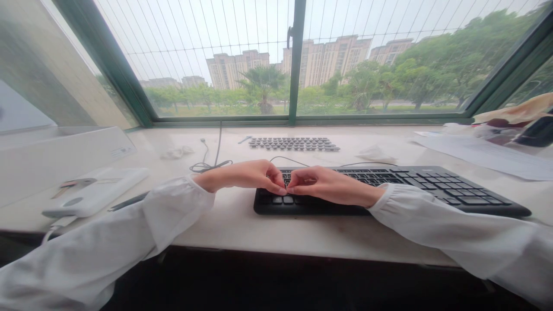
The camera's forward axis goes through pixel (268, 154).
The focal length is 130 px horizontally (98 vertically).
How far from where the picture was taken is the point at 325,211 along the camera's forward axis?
216mm

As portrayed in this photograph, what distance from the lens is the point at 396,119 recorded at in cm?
76.1

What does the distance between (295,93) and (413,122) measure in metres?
0.718

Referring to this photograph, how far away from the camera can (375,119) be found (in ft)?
2.516

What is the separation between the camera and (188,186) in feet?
0.578

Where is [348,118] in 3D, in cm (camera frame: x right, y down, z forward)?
(45.6, -27.3, 76.5)

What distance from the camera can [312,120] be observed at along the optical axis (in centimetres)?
75.9

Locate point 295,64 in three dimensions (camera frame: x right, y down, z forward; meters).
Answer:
(0.115, -0.528, 0.590)

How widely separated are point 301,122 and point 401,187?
65.0 centimetres

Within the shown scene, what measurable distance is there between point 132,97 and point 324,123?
3.678ft

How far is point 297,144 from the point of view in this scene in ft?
1.666

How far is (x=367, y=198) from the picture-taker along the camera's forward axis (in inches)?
6.85

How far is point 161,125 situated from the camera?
93.7 cm

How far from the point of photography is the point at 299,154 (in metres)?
0.435

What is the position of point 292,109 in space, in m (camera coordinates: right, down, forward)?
(0.122, -0.319, 0.712)
